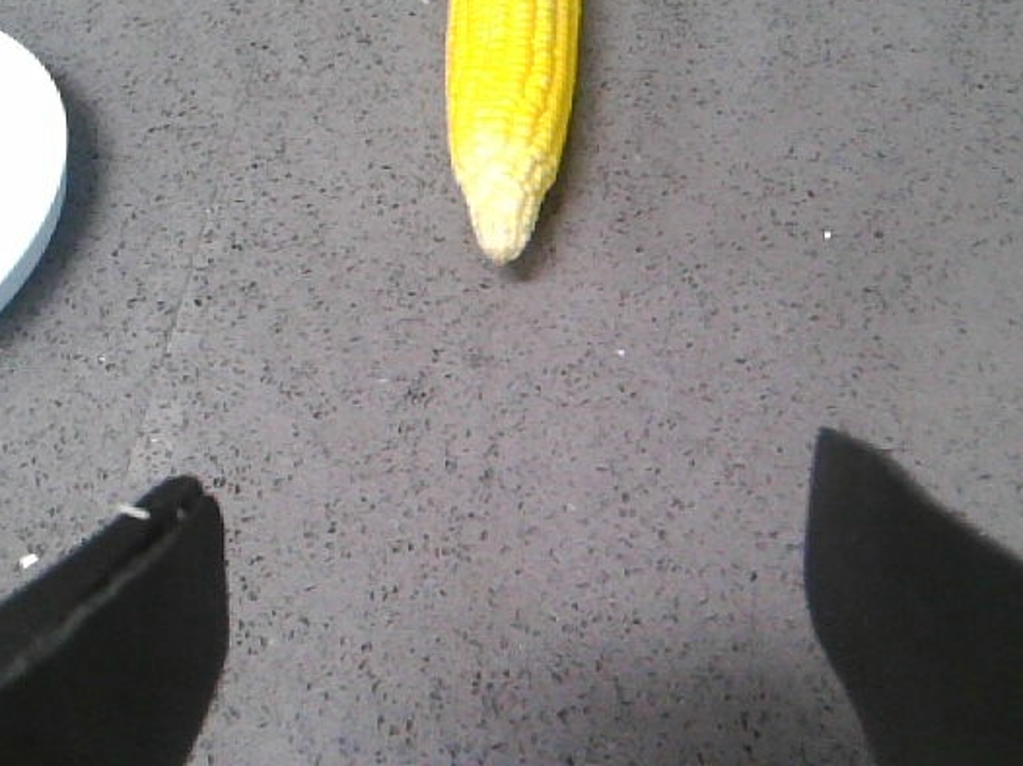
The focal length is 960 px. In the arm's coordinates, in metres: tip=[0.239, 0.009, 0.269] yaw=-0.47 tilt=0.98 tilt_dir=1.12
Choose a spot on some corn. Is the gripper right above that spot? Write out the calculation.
Corn: at (512, 45)
Spot straight below the gripper: below the image
Offset right in the image ~ -0.004 m
Offset up in the image ~ 0.214 m
Image right, in the arm's axes = (cos(yaw), sin(yaw)) = (cos(-0.47), sin(-0.47)) = (0.892, -0.453)
Image up, in the arm's axes = (-sin(yaw), cos(yaw)) = (0.453, 0.892)
Move = offset right * image right + offset up * image up = -0.004 * (0.892, -0.453) + 0.214 * (0.453, 0.892) = (0.093, 0.193) m
New position = tip + move = (0.239, 0.009) + (0.093, 0.193) = (0.332, 0.202) m
Distance to move = sqrt(0.093**2 + 0.193**2) = 0.214 m
Lined up (within 0.02 m)? 0.214 >= 0.02, so no
